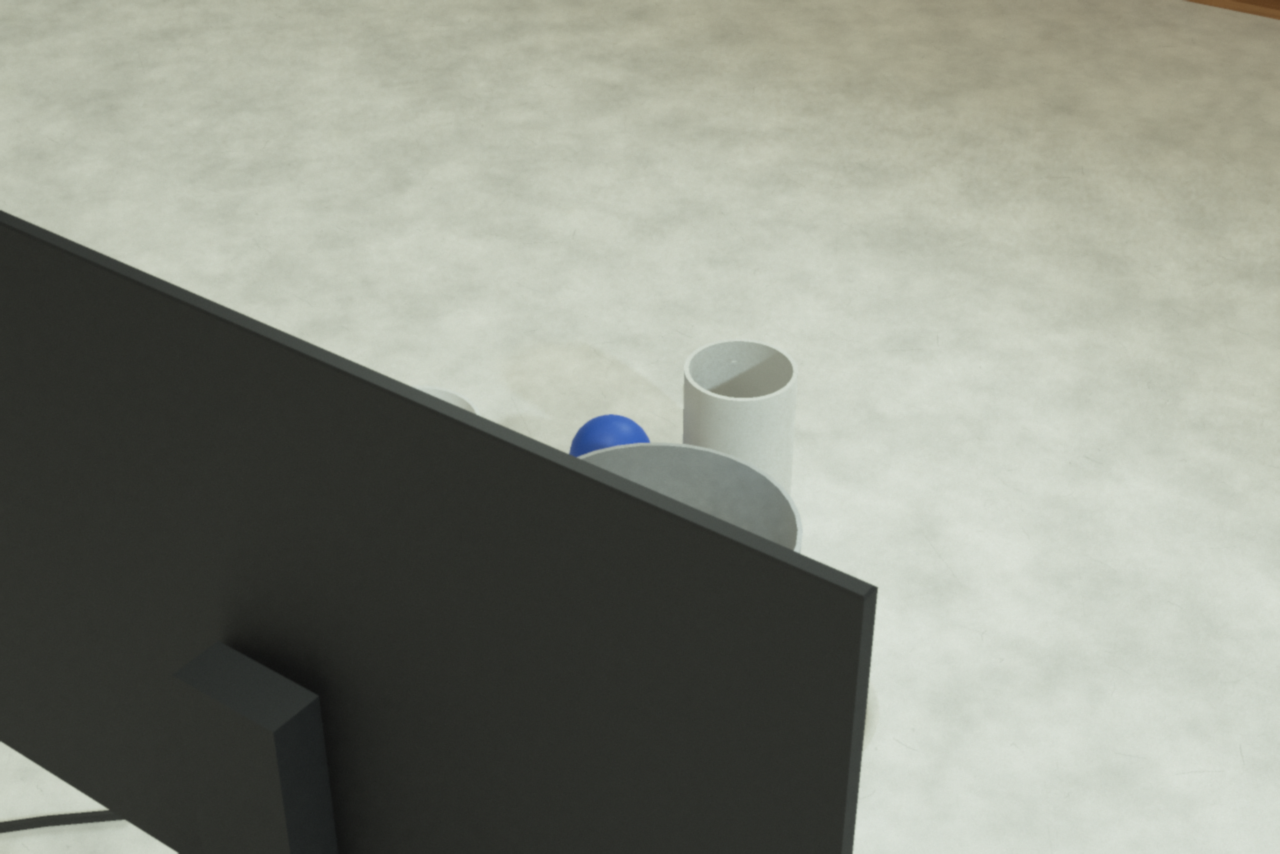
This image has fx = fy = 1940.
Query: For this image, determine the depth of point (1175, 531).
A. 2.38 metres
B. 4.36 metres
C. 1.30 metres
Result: C. 1.30 metres
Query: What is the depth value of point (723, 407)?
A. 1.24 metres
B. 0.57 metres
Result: A. 1.24 metres
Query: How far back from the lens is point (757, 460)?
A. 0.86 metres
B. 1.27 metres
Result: B. 1.27 metres
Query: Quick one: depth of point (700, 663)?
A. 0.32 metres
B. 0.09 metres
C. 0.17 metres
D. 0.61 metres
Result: D. 0.61 metres
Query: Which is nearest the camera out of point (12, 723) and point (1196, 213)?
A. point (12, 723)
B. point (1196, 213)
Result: A. point (12, 723)
